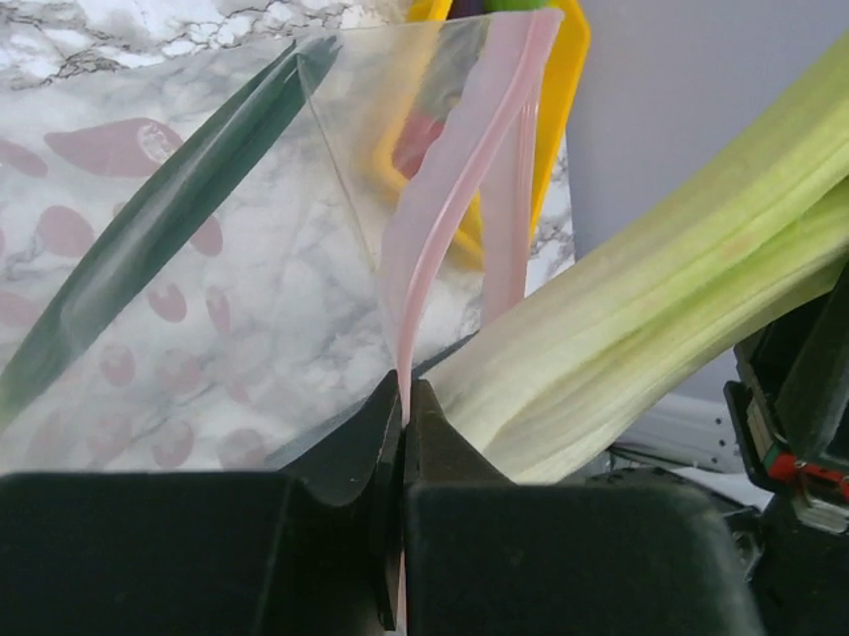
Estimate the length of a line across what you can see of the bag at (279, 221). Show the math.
Physical size ~ 33.1 cm
Edges: (276, 41), (284, 442)
Apparent size = sqrt((284 - 276)**2 + (442 - 41)**2) = 401 px
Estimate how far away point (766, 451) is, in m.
0.127
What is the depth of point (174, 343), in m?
0.372
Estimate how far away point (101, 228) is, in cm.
33.0
